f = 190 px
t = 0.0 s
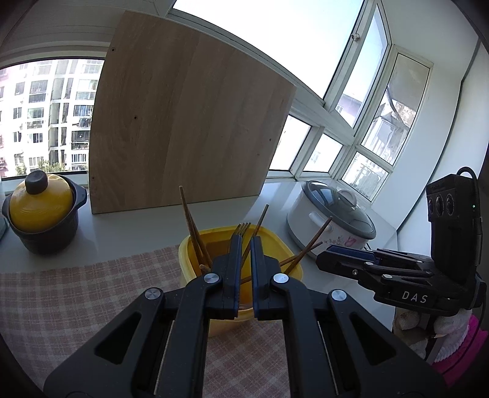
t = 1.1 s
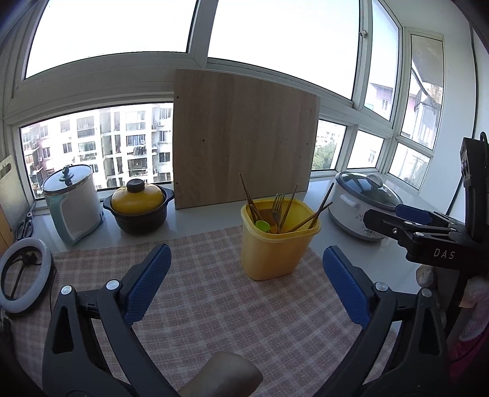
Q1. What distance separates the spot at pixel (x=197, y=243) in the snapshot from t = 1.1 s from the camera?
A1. 0.439 m

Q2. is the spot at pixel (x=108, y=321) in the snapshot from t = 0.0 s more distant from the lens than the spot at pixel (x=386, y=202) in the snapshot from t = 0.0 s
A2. no

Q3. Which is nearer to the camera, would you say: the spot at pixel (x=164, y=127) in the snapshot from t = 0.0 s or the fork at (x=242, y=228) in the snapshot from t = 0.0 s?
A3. the fork at (x=242, y=228) in the snapshot from t = 0.0 s

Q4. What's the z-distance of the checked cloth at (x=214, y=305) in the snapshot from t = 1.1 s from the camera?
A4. 0.300 m

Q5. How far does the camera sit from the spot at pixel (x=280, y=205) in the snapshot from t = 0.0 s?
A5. 0.691 m

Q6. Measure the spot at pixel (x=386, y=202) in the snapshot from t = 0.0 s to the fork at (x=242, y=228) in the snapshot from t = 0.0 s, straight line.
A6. 1.520 m

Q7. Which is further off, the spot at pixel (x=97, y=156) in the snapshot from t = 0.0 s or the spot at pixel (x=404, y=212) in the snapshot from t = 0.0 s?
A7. the spot at pixel (x=404, y=212) in the snapshot from t = 0.0 s

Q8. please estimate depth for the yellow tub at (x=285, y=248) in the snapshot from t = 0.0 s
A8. 0.253 m

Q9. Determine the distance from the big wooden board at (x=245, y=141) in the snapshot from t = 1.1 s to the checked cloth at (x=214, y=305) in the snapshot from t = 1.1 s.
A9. 0.464 m

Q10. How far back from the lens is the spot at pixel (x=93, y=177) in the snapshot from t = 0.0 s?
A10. 0.279 m

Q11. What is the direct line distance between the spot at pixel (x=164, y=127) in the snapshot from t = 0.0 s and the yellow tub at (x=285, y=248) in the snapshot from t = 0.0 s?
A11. 0.316 m

